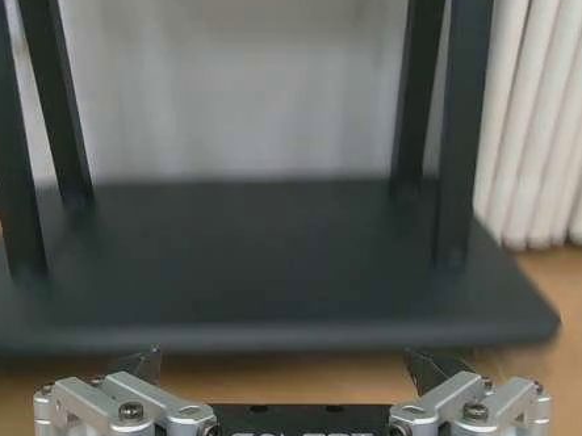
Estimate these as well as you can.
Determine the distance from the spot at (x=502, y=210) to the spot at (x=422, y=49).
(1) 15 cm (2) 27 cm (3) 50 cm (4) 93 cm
(2)
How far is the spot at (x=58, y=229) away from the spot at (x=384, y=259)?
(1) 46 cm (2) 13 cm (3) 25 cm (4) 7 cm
(1)
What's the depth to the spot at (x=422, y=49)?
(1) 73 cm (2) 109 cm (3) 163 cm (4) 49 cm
(1)
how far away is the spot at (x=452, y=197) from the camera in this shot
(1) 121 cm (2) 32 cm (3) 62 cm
(3)
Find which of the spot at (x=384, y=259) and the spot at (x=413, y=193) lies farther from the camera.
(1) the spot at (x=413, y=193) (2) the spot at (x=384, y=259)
(1)
